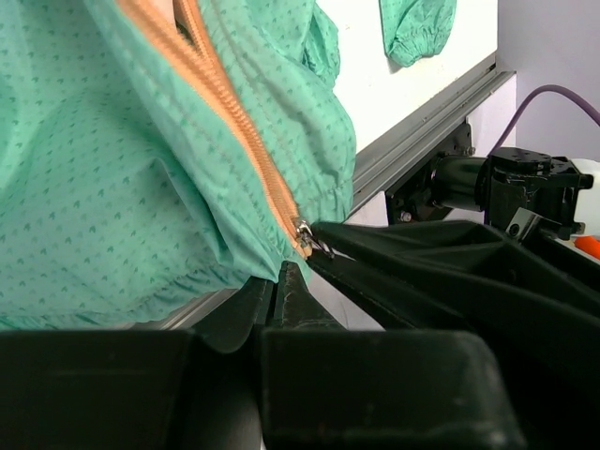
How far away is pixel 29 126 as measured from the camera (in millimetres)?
156

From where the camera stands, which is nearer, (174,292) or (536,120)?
(174,292)

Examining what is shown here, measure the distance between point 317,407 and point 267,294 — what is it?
75 millimetres

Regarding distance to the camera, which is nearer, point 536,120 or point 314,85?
point 314,85

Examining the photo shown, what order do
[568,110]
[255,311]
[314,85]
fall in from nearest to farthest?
1. [255,311]
2. [314,85]
3. [568,110]

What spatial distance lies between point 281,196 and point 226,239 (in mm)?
31

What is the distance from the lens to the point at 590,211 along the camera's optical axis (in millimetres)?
323

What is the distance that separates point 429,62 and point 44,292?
0.420m

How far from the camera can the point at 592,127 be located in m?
0.552

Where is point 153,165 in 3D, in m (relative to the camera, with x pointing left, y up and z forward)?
(0.051, 0.023, 0.135)

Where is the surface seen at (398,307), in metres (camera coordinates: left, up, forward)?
(-0.039, -0.029, 0.135)

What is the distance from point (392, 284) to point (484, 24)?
50.0 centimetres

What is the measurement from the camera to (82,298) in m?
0.155

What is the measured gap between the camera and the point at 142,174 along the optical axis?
5.31 inches

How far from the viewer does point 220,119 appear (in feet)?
0.400

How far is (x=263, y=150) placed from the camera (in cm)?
14.2

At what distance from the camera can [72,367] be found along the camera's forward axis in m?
0.032

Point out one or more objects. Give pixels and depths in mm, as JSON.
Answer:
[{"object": "orange zipper", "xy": [234, 122], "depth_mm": 135}, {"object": "teal sleeve cuff", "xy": [417, 28], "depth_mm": 357}, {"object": "metal rail", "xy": [423, 122], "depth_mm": 430}, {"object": "teal hem fabric", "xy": [113, 169], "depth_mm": 135}]
